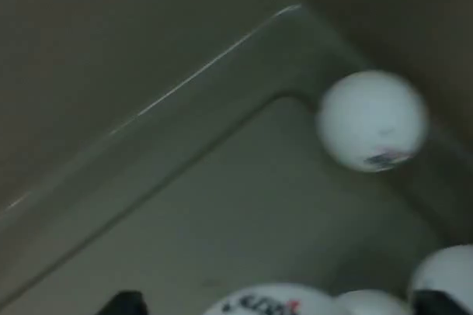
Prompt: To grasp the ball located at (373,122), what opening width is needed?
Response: about 1.6 inches

